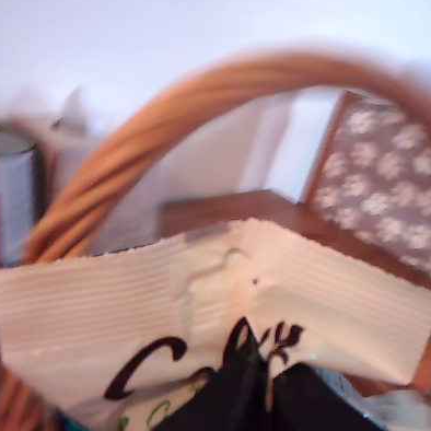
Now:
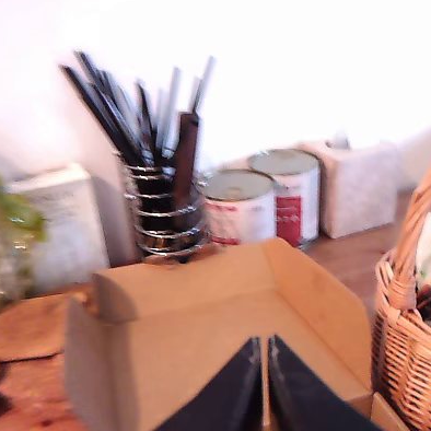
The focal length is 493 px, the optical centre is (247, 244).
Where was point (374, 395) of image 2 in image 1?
out of view
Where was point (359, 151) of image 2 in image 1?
[96, 140]
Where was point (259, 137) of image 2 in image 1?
out of view
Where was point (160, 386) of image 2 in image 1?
out of view
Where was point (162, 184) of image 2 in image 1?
out of view
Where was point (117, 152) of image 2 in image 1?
out of view
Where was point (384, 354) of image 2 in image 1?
out of view
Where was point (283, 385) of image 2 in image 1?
on the gripper
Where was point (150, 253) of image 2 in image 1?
out of view
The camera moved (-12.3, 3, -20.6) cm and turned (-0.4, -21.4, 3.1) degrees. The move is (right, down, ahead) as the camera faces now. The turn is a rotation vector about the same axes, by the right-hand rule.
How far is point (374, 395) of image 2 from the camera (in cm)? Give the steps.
In image 1: out of view, so can't triangulate
Depth by eye ≈ 38.0 cm
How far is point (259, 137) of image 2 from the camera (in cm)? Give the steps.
In image 1: out of view, so can't triangulate
Depth by eye ≈ 73.0 cm
